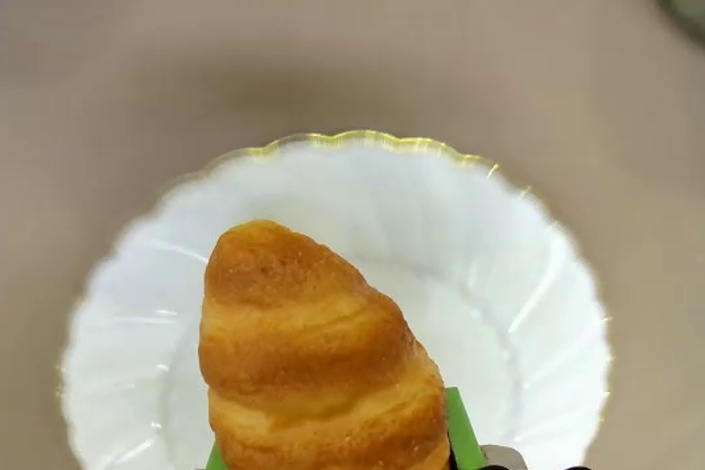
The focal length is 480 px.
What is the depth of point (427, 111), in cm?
14.8
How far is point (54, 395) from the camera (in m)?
0.18
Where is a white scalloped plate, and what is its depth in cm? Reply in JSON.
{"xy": [493, 287], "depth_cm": 16.1}
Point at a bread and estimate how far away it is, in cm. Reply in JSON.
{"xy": [328, 423], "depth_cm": 9.3}
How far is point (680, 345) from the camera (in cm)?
18.9
